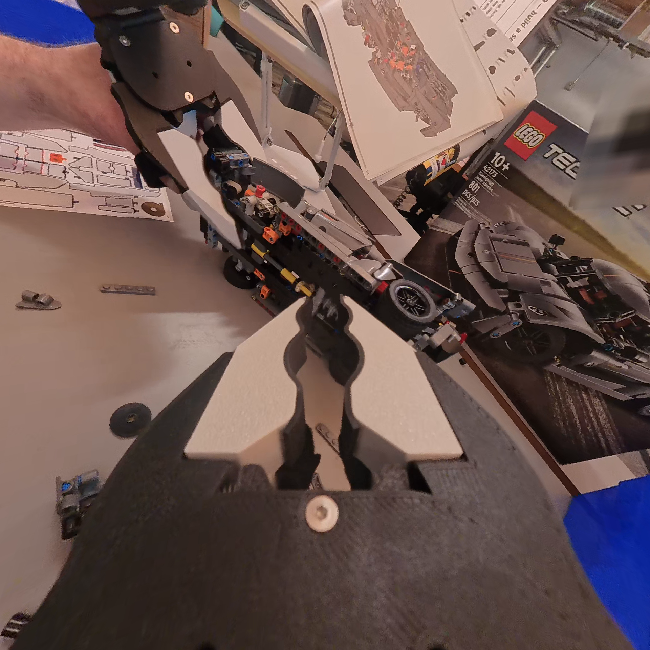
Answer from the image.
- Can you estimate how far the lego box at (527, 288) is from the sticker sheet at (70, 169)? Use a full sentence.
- Measured point to point, the sticker sheet at (70, 169) and the lego box at (527, 288) are 56.7 cm apart.
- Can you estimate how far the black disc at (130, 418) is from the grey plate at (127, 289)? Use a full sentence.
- Measured point to point, the grey plate at (127, 289) and the black disc at (130, 418) are 11.9 cm apart.
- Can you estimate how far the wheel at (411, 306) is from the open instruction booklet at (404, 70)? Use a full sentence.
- Measured point to point, the open instruction booklet at (404, 70) and the wheel at (411, 306) are 33.6 cm apart.
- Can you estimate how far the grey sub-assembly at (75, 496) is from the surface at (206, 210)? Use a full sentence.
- Measured point to point, the surface at (206, 210) and the grey sub-assembly at (75, 496) are 21.3 cm apart.
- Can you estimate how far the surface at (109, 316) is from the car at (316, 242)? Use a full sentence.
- Measured point to point, the car at (316, 242) and the surface at (109, 316) are 18.5 cm apart.
